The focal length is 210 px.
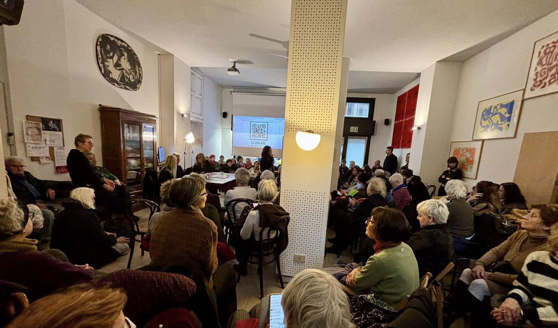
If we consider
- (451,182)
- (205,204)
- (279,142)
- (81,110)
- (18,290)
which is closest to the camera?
(18,290)

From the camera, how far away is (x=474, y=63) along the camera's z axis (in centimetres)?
431

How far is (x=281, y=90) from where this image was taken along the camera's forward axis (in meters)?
8.38

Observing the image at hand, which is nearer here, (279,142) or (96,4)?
(96,4)

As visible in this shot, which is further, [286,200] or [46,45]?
[46,45]

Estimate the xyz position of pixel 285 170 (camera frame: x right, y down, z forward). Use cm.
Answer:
(7, 7, 225)

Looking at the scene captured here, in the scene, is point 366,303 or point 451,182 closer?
point 366,303

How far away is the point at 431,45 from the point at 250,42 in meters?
3.48

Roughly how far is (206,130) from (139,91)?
3072 mm

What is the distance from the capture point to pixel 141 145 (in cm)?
439

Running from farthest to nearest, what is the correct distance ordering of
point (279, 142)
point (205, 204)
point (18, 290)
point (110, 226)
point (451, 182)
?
point (279, 142)
point (110, 226)
point (451, 182)
point (205, 204)
point (18, 290)

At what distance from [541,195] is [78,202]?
5276mm

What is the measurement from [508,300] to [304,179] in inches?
65.6

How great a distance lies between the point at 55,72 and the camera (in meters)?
3.04

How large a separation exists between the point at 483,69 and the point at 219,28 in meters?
5.13

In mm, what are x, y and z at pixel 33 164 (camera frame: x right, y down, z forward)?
(-3434, 3, 2906)

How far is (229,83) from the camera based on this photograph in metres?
8.08

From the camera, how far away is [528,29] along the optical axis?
3.16 m

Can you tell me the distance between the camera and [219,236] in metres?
2.01

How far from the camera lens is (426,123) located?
199 inches

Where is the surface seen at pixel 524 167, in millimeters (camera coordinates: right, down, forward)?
(3566, 55, 2974)

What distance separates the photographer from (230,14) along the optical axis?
10.8 feet

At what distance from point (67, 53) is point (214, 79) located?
4.87 m
